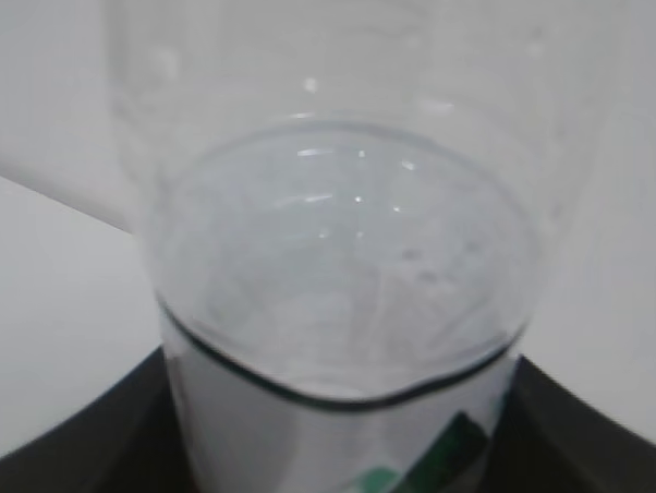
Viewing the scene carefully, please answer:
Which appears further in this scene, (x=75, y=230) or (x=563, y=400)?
(x=75, y=230)

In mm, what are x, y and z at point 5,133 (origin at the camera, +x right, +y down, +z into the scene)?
(-330, -116, 553)

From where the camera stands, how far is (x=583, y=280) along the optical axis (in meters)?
0.362

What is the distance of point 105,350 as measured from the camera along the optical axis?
40.5 cm

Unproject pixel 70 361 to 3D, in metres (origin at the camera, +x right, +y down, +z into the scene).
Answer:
(-0.184, 0.082, 0.391)

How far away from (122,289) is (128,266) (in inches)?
1.26

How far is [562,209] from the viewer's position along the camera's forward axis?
35.0 cm

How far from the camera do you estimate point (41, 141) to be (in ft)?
1.748

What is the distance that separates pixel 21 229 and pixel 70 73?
15.4cm

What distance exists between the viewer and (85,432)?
0.251 ft

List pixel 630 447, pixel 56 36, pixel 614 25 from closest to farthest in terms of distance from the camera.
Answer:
pixel 630 447, pixel 614 25, pixel 56 36

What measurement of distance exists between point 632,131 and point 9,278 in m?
0.474

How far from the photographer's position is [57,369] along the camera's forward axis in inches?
15.12

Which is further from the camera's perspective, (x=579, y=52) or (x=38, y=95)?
(x=38, y=95)

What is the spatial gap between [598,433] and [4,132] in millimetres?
620

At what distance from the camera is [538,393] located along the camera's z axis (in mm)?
86

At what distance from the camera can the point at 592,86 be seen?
311 millimetres

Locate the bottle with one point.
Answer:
[343, 261]
